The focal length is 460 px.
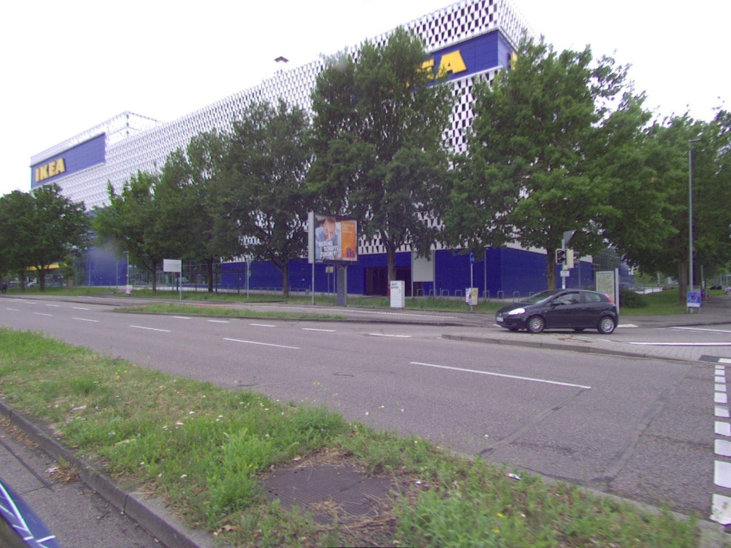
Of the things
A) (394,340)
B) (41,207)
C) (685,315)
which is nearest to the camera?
(394,340)

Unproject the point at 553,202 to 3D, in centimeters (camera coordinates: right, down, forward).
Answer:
(912, -336, 2195)

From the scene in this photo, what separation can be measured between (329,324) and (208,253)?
3107cm

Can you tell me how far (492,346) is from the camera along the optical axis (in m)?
10.1

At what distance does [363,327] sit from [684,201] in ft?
84.9

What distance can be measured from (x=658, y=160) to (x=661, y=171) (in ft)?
6.01

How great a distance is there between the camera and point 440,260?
4531 cm

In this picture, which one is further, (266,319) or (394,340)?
(266,319)

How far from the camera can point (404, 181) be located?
27624 mm

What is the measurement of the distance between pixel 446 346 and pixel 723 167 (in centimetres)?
2867

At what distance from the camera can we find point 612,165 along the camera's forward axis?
22.3m

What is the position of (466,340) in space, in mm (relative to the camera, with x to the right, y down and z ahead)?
(2495, 1617, 11279)

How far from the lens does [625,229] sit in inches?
1017

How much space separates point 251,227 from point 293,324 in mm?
24339

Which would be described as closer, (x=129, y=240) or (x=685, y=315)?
(x=685, y=315)

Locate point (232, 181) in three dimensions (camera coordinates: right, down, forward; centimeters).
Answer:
(-1096, -741, 3777)

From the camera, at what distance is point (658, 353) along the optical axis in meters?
8.71

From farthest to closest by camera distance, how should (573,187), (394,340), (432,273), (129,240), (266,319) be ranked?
(129,240), (432,273), (573,187), (266,319), (394,340)

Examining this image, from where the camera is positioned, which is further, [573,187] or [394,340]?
[573,187]

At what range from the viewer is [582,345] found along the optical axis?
9548 mm

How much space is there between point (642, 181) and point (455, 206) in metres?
8.99

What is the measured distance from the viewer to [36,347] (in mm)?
8791

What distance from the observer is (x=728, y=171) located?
28133 millimetres
